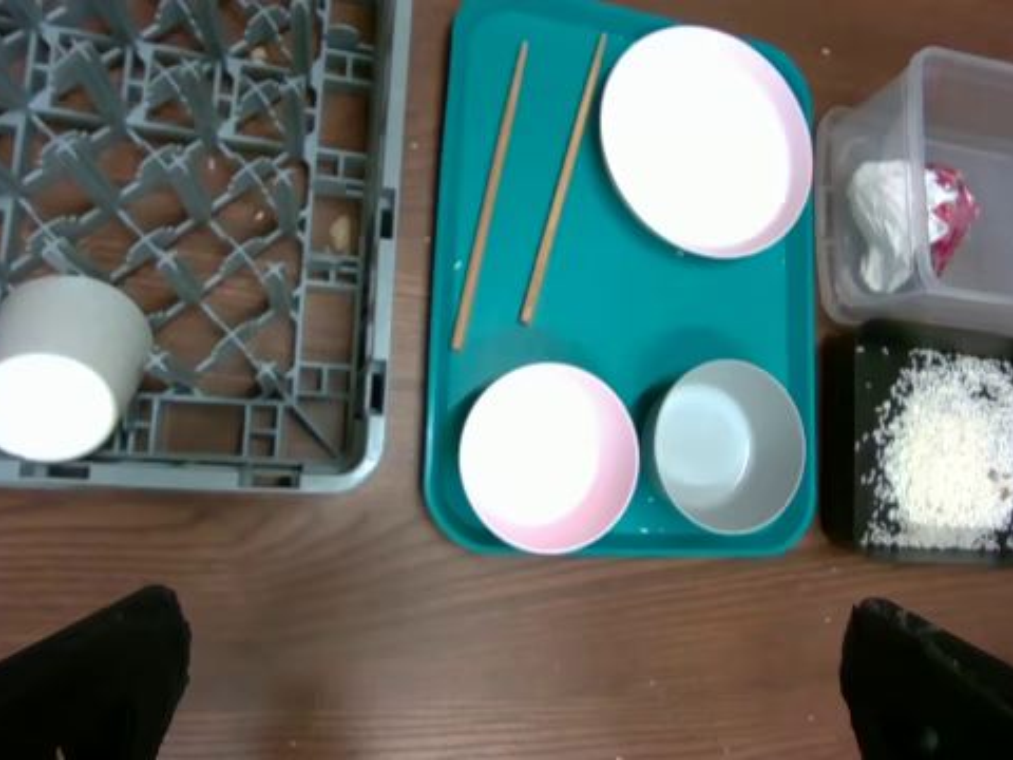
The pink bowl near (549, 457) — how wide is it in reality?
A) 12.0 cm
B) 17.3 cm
A)
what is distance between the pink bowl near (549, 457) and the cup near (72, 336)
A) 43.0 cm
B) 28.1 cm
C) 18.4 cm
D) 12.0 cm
B)
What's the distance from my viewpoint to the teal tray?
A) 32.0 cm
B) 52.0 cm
B)
